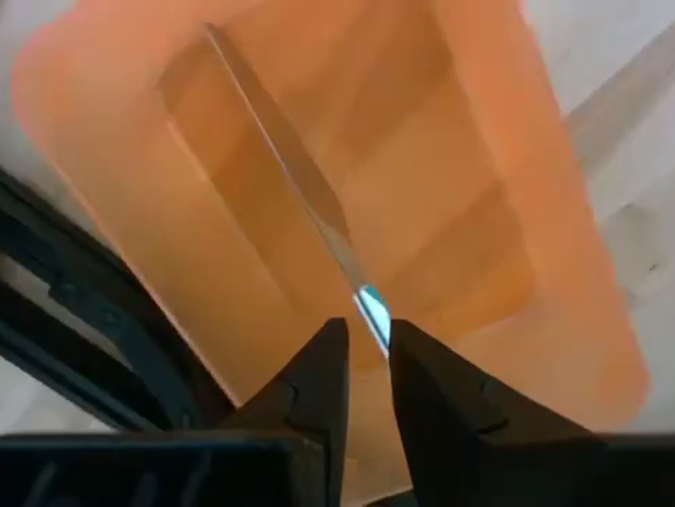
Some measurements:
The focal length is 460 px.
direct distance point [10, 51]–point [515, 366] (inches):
10.5
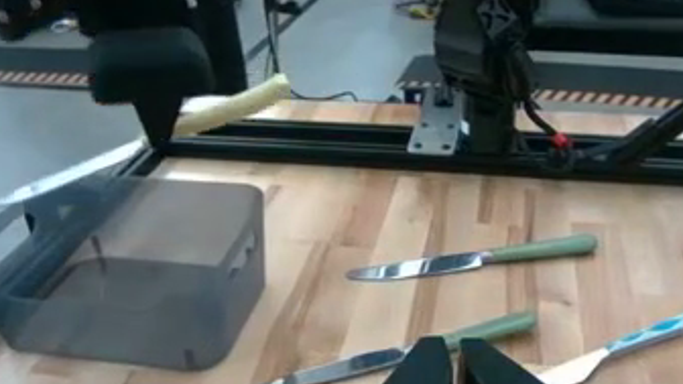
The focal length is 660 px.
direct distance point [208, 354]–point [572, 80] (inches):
103.1
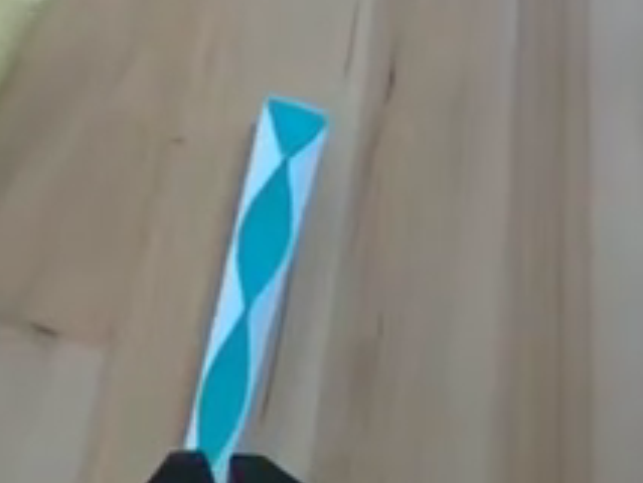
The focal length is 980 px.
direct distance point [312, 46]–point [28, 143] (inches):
3.1
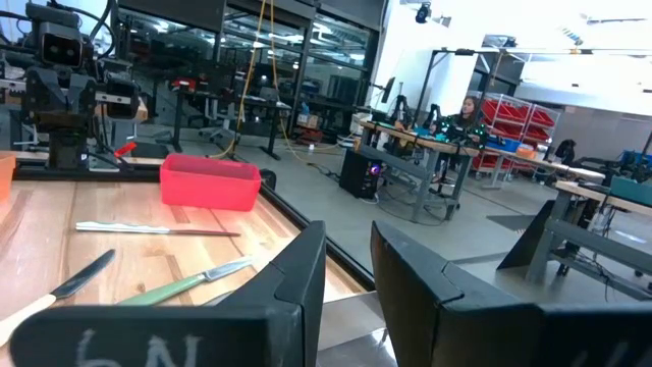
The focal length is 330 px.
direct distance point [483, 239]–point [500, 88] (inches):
113.2
